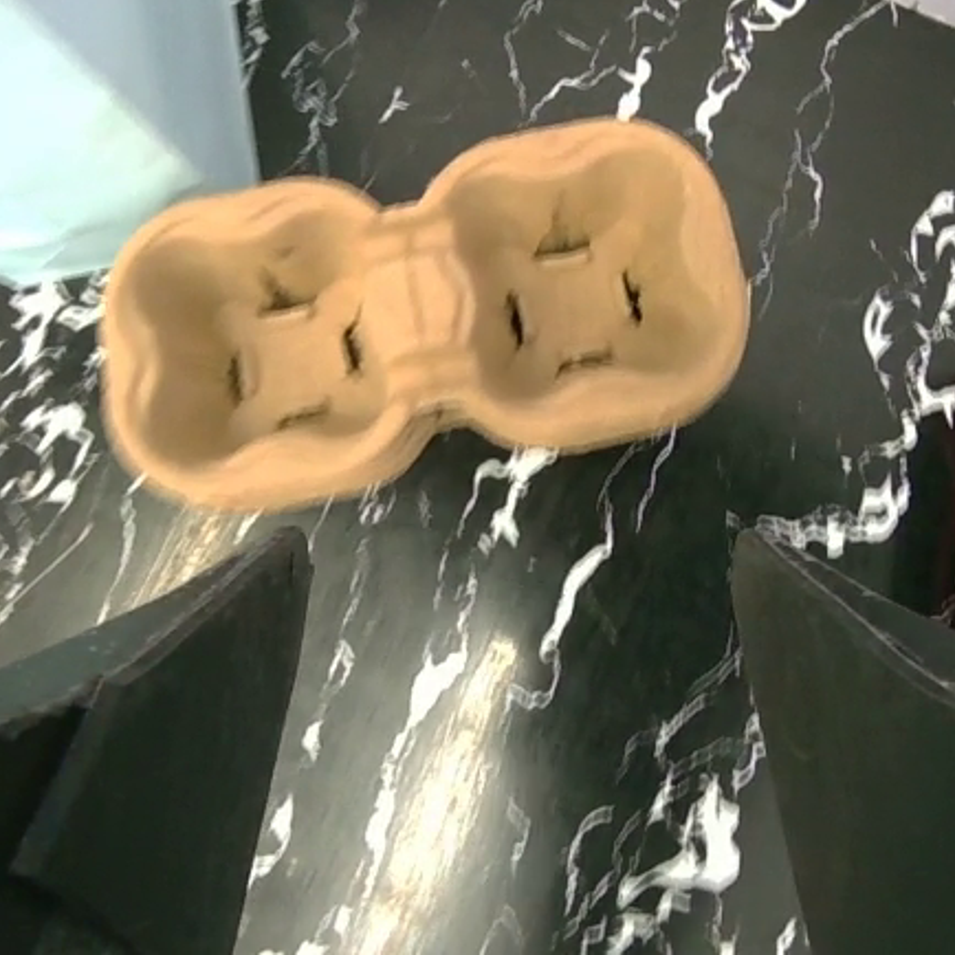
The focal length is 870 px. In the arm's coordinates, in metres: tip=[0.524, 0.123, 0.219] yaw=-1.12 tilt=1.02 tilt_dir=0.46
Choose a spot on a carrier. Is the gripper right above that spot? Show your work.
Carrier: pixel (421, 339)
Going straight down, the gripper lands at: (534, 559)
Gap right in the picture ~ -0.036 m
Gap up in the picture ~ 0.071 m
Picture right, in the arm's axes = (cos(yaw), sin(yaw)) = (cos(-1.12), sin(-1.12)) = (0.436, -0.900)
Picture up, in the arm's axes = (-sin(yaw), cos(yaw)) = (0.900, 0.436)
Move = gap right * picture right + gap up * picture up = -0.036 * (0.436, -0.900) + 0.071 * (0.900, 0.436) = (0.048, 0.063) m
Goal = tip + move = (0.524, 0.123) + (0.048, 0.063) = (0.572, 0.186) m
Length of the move = sqrt(0.048**2 + 0.063**2) = 0.079 m
Lined up (within 0.02 m)? 0.079 >= 0.02, so no
